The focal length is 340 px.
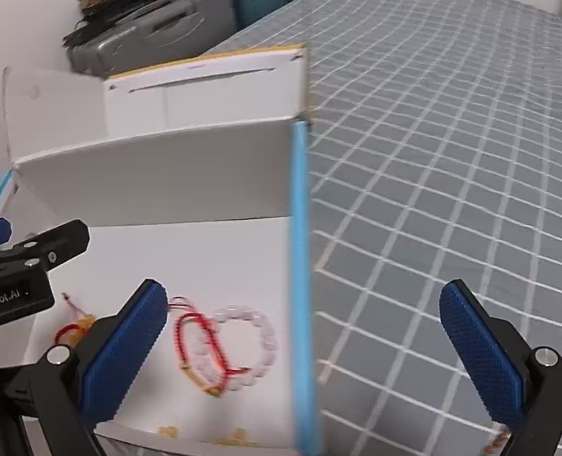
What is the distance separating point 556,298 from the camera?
0.241 m

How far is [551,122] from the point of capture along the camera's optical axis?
41.9 centimetres

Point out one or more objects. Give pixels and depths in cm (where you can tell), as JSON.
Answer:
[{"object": "grey checked cover", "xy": [491, 163], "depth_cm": 37.4}, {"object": "pale pink bead bracelet", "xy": [256, 340]}, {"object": "red cord bracelet", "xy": [200, 346]}]

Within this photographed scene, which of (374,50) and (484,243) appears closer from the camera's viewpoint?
(484,243)

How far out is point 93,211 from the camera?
0.358 m

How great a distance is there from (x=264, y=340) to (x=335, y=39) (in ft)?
2.283

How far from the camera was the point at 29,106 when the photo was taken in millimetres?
322

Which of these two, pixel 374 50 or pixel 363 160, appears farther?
pixel 374 50

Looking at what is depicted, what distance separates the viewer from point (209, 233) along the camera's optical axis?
1.155ft

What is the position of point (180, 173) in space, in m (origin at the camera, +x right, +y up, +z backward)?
(-0.095, 0.049, -0.306)

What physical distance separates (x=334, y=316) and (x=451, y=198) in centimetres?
19.0

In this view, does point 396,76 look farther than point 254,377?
Yes

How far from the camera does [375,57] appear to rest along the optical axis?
24.22 inches

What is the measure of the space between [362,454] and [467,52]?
2.556ft

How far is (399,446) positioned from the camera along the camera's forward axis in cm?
20.2

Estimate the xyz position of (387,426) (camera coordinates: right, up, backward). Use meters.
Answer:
(0.075, -0.152, -0.214)

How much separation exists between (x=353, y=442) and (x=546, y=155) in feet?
1.473

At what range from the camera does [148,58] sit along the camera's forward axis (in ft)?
2.261
